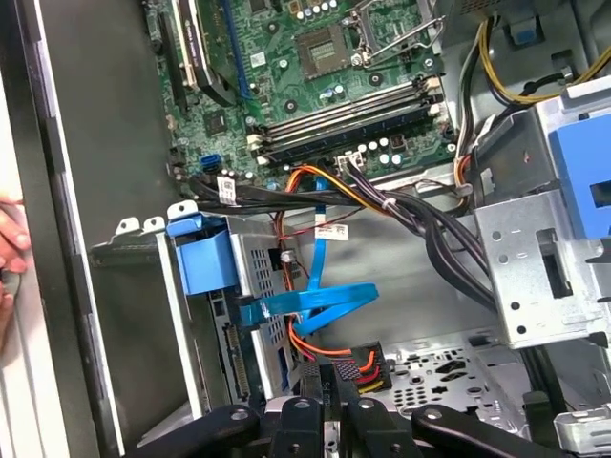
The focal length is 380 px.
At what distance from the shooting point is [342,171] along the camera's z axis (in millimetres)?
298

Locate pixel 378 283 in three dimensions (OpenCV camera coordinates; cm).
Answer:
(6.5, 4.3, 33.1)

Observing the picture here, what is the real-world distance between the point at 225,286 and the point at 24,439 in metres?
0.397

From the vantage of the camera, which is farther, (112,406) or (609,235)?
(112,406)

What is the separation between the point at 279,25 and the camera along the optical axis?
0.337 meters

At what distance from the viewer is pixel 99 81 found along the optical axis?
26.5 cm

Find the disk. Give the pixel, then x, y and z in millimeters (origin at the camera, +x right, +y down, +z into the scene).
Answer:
[202,260], at (-52, 14, 195)

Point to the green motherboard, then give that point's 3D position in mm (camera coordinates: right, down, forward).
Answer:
[315, 95], at (10, -120, 328)

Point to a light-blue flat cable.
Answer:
(315, 305)

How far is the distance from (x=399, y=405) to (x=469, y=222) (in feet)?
0.415

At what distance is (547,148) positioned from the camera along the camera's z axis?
15.8 cm

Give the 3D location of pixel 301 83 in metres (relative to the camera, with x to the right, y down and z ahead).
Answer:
(-0.002, -0.133, 0.331)

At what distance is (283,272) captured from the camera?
0.272 m

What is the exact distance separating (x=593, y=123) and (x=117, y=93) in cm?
30.1

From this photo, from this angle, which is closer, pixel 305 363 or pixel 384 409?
pixel 384 409

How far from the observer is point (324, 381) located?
0.486 feet

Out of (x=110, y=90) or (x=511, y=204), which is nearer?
(x=511, y=204)

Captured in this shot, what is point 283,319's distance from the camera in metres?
0.247

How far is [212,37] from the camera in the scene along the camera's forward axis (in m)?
0.290

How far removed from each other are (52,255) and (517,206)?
0.224 metres
